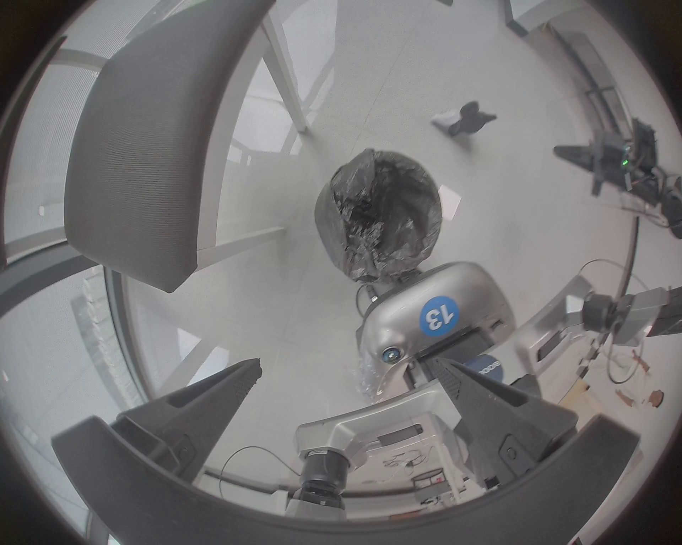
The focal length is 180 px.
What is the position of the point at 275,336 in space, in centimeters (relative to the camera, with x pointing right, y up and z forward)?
(-25.3, -24.7, 66.8)

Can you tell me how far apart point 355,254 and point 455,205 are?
19.12 inches

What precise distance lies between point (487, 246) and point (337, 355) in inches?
29.21

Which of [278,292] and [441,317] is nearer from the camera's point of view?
[441,317]

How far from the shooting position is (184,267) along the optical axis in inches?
5.55

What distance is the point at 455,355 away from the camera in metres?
0.346

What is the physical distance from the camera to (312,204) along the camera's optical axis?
0.539 metres

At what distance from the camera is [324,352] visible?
69.5cm

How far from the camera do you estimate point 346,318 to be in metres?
0.657

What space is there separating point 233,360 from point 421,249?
85.8cm

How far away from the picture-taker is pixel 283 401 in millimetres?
785

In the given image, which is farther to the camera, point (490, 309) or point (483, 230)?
point (483, 230)

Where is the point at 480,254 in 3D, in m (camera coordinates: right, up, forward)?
(0.542, 0.074, 0.610)

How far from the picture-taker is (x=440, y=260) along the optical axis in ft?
2.004

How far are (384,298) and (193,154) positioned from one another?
410mm

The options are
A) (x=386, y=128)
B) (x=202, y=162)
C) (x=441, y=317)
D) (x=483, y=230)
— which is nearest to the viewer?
(x=202, y=162)

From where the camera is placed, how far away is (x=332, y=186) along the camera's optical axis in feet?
1.012

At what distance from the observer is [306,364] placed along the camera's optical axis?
71.2 centimetres

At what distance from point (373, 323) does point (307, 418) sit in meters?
0.844

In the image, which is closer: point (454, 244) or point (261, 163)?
point (261, 163)

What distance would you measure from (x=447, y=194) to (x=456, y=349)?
0.489 meters

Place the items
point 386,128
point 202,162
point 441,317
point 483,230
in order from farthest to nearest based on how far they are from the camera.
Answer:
point 483,230 > point 386,128 > point 441,317 > point 202,162

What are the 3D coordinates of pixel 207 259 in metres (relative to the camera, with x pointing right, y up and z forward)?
(-0.169, 0.018, 0.202)
